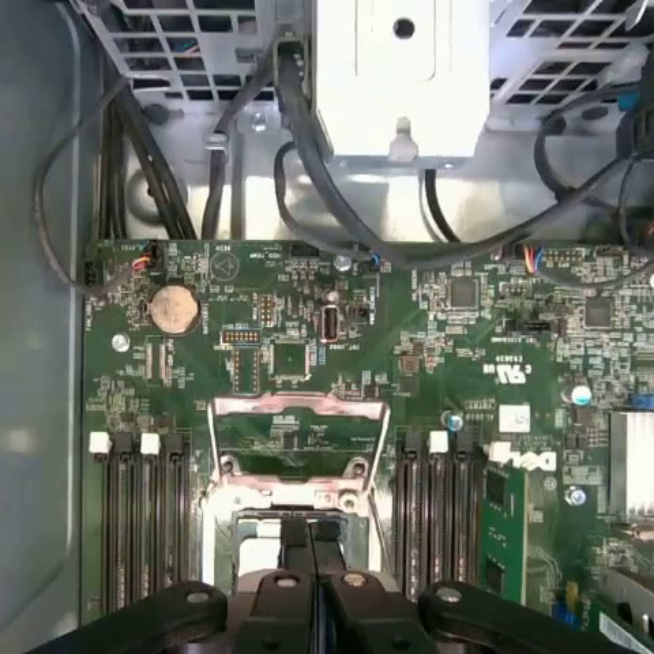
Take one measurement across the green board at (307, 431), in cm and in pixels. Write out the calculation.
Real span ~ 22.3 cm
Opposite edges: (85, 431), (608, 432)
Apparent span = sqrt((608 - 85)**2 + (432 - 431)**2) = 523 px
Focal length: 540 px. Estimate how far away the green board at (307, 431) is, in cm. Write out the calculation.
Depth = focal length * real span / apparent span = 540 * 22.3 / 523 = 23.0 cm
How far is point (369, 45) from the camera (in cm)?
14.9
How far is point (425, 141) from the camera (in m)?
0.15
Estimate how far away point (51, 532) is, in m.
0.21
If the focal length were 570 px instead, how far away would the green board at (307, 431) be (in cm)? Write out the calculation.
Depth = focal length * real span / apparent span = 570 * 22.3 / 523 = 24.3 cm
